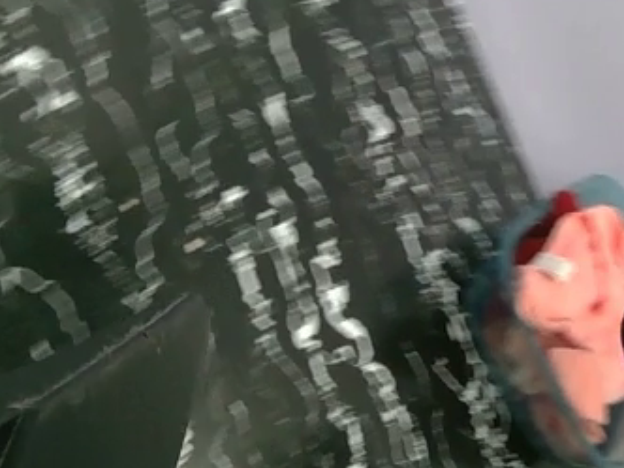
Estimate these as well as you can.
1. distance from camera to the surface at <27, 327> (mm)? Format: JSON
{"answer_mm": 403}
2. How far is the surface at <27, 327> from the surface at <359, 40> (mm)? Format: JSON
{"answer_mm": 439}
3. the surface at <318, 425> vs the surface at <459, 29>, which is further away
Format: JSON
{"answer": "surface at <459, 29>"}
